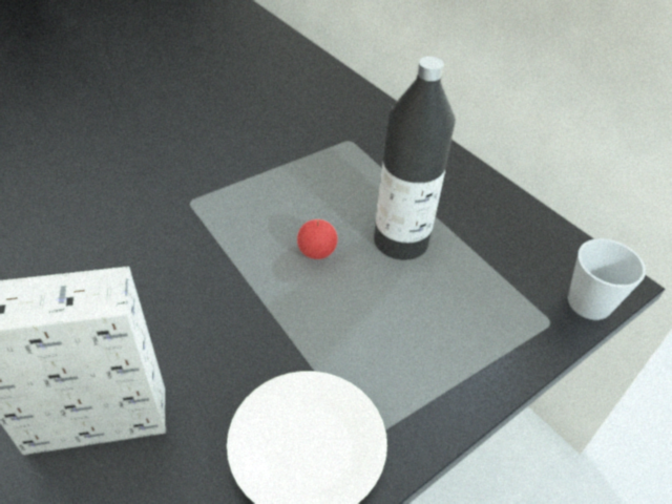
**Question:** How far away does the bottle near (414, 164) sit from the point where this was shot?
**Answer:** The depth is 83.0 centimetres.

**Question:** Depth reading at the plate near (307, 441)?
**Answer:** Depth: 74.9 centimetres.

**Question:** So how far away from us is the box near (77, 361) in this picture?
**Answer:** Roughly 62.1 centimetres from the viewpoint.

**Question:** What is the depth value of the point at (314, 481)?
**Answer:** I'd estimate 71.6 centimetres.

